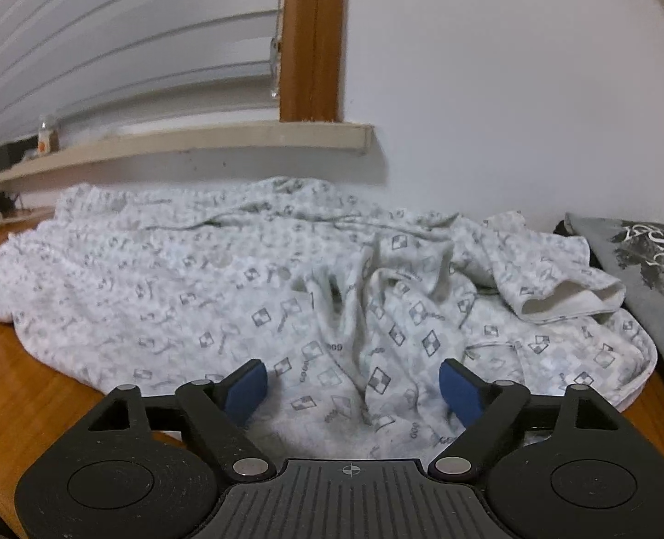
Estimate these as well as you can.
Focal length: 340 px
Input: I need to know if the spot at pixel [316, 349] is closer than 300 mm to the camera.
Output: yep
Input: The spot at pixel [93, 105] farther than the spot at pixel [529, 157] by?
Output: 152 mm
Input: please estimate depth for the spot at pixel [114, 122]
Output: 528 mm
Input: The spot at pixel [246, 96] from the spot at pixel [316, 349], distance?
Output: 461 mm
Input: Guess how far the spot at pixel [533, 421] is from the lens.
Output: 72 mm
Input: Along the viewing direction, how far away is the spot at pixel [246, 96]?
Output: 482 mm
Input: Need depth of the spot at pixel [604, 80] from the camera.
Output: 275 mm
